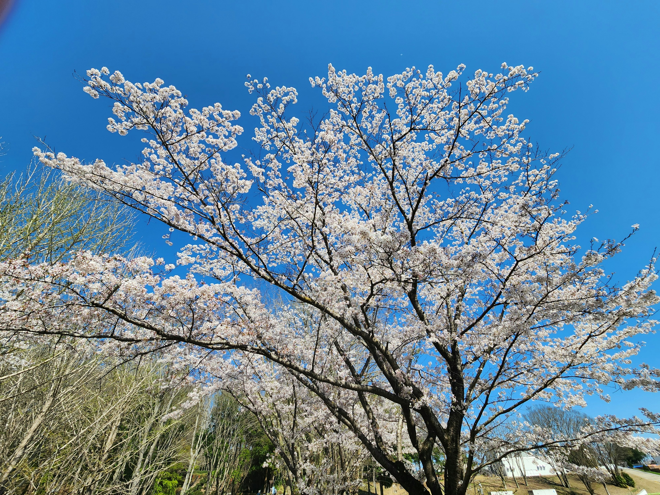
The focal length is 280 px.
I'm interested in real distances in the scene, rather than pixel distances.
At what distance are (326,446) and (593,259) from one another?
368 inches

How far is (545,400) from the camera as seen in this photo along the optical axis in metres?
5.51

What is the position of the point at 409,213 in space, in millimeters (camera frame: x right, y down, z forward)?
(1992, -851, 6938)

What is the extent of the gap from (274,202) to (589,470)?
24.1 feet

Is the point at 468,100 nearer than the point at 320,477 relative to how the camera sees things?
Yes

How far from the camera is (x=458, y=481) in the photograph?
4770 millimetres

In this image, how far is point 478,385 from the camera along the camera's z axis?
17.7 ft

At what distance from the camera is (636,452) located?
26.8 m

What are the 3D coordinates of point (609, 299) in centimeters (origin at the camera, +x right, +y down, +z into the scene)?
(426, 80, 424)

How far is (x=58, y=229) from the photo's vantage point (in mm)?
8828

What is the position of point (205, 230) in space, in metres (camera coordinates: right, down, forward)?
(-2.27, -0.30, 5.05)

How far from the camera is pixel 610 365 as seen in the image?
458 centimetres

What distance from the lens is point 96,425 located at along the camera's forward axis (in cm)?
768

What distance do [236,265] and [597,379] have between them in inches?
264

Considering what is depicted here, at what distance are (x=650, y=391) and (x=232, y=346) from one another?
6.67 metres

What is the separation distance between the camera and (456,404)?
507cm

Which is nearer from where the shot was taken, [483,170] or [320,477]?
[483,170]

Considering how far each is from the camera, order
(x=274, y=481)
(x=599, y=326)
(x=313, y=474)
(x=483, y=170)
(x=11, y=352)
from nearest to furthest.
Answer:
(x=599, y=326)
(x=483, y=170)
(x=11, y=352)
(x=313, y=474)
(x=274, y=481)

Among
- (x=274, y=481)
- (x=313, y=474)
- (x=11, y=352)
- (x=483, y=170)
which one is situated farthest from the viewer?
(x=274, y=481)

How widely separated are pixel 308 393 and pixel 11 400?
7.74 metres

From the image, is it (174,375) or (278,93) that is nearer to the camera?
(278,93)

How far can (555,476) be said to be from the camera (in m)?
26.5

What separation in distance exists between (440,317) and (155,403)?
1193 cm
